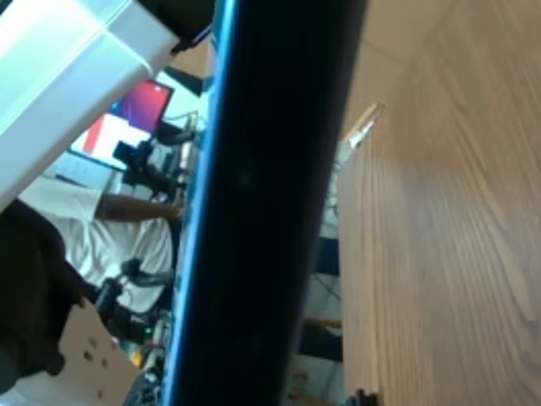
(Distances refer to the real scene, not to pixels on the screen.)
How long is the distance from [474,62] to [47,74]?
0.539 m

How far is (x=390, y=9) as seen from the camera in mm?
806

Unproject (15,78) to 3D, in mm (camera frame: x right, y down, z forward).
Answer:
(-97, -48, 244)

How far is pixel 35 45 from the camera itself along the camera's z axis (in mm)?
235

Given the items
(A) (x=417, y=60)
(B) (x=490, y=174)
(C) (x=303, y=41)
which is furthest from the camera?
(A) (x=417, y=60)

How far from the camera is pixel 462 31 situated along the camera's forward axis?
73.5 centimetres

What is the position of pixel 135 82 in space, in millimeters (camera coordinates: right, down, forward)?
(-50, -45, 243)

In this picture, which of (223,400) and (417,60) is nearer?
(223,400)

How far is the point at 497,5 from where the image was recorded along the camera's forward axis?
68.8 centimetres

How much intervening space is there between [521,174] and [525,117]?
0.184 feet

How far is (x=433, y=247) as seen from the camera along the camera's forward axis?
62.5 centimetres

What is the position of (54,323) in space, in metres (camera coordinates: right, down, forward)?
(-0.122, 0.068, 0.370)

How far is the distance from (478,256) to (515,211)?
0.156 feet

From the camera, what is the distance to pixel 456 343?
54.0 cm

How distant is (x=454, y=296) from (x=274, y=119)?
0.541 meters

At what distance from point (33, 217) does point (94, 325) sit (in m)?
0.077

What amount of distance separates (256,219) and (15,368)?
0.311 metres

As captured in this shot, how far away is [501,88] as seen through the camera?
621mm

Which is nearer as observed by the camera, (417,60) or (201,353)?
(201,353)

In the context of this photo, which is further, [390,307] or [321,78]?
[390,307]

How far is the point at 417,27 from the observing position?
81.9 centimetres

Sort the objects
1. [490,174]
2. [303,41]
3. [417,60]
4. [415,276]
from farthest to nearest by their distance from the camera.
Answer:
[417,60] > [415,276] > [490,174] > [303,41]

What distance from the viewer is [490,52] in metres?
0.661
